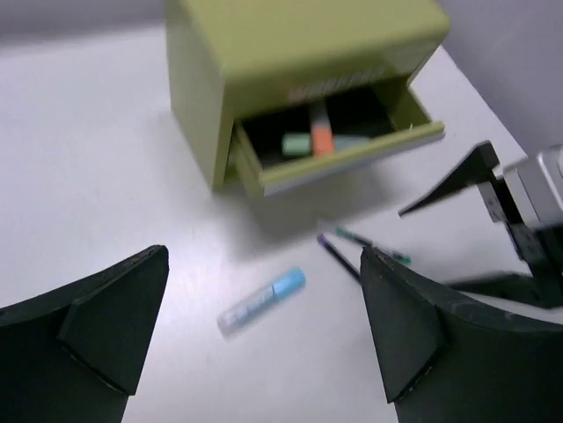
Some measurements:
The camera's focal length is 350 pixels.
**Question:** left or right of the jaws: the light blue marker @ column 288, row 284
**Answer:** Right

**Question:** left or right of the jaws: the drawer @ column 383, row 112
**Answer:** Right

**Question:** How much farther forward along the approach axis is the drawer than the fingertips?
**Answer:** 325 mm

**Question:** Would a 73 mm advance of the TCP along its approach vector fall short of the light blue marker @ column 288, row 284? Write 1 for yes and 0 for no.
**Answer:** 1

